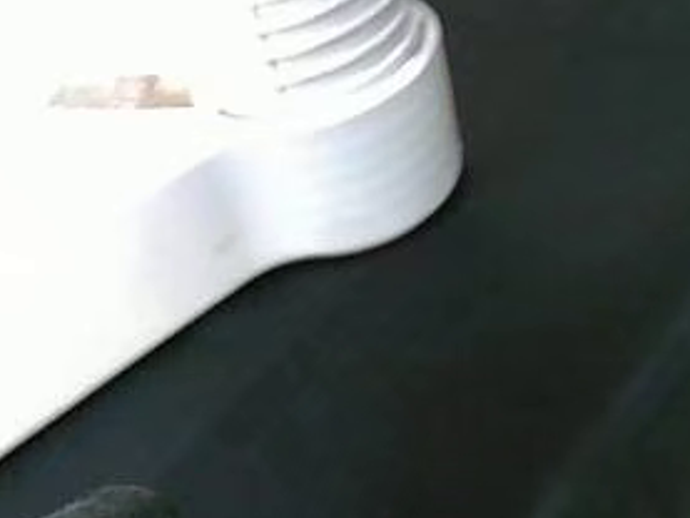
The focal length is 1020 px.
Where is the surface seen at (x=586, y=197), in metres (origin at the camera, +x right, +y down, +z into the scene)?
(0.060, -0.015, 0.247)

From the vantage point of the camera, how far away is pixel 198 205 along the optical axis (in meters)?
0.228

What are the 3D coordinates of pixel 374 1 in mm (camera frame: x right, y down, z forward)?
(7, -53, 217)

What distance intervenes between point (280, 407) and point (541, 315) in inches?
2.43

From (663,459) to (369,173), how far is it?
92 millimetres

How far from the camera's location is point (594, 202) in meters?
0.245

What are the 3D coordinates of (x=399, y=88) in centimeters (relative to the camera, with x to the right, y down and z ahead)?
(1.2, -3.6, 22.1)

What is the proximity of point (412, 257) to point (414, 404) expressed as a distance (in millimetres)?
44

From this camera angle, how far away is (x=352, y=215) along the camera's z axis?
0.241 meters

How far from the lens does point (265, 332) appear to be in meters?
0.236

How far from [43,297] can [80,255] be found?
0.038 ft

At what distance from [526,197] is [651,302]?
0.046 m

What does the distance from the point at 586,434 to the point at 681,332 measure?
0.034m

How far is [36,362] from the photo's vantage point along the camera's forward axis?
221 millimetres

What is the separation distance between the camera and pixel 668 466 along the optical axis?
0.201 meters

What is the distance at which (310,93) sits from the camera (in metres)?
0.222

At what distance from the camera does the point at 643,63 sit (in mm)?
283

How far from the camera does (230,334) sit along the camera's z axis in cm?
23.8
